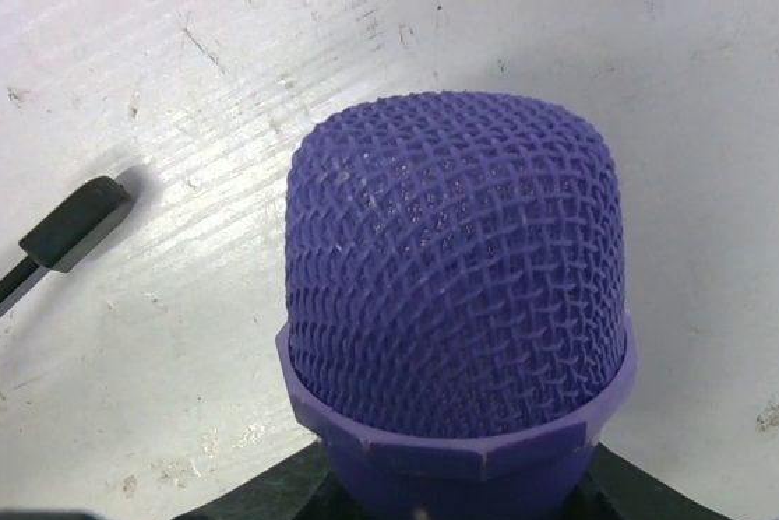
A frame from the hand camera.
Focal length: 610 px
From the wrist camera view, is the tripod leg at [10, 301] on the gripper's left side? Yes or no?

yes

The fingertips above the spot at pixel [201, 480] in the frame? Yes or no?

yes

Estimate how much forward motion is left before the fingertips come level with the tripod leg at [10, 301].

approx. 5 millimeters

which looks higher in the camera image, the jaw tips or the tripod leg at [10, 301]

the tripod leg at [10, 301]

